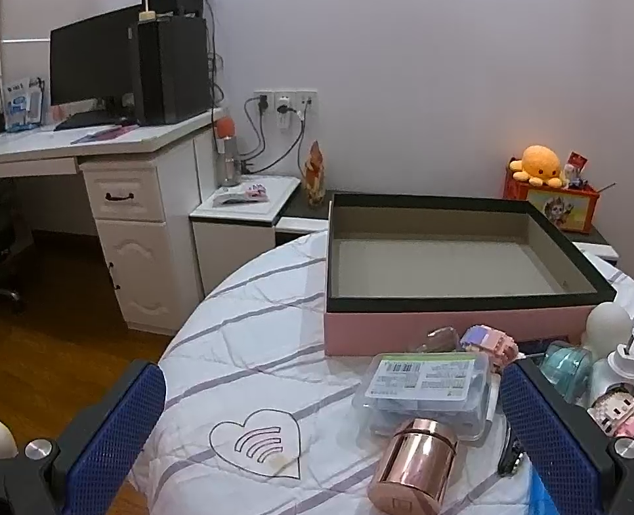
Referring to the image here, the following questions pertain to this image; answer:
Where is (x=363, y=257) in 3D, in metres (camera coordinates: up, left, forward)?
(0.000, -0.056, 0.486)

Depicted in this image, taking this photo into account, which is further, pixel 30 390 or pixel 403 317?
pixel 30 390

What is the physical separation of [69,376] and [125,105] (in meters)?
1.075

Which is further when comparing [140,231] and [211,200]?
[211,200]

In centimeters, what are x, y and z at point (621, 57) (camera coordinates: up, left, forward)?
(76.2, -116.4, 108.0)

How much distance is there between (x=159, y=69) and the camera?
114.0cm

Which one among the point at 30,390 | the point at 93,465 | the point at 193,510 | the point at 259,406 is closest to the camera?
the point at 93,465

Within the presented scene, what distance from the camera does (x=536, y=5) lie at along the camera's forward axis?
1085mm

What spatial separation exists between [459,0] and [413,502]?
1.479 meters

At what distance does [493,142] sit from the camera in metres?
1.372

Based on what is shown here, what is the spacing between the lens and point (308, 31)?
4.301ft

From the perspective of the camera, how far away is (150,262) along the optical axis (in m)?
1.264

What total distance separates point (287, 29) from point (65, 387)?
150.8cm

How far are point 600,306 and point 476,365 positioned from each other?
15.1 cm

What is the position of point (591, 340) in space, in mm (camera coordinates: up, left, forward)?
(-75, -241, 292)

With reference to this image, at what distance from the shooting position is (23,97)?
63.23 inches

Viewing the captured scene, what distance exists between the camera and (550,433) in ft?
0.245

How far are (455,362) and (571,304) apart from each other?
148 millimetres

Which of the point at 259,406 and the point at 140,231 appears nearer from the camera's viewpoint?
the point at 259,406

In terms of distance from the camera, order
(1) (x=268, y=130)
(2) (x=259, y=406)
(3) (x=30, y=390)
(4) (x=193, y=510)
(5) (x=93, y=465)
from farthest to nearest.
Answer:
1. (1) (x=268, y=130)
2. (3) (x=30, y=390)
3. (2) (x=259, y=406)
4. (4) (x=193, y=510)
5. (5) (x=93, y=465)

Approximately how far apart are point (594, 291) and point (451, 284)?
161mm

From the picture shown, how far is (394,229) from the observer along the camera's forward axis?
53.2cm

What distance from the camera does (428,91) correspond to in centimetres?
133.6
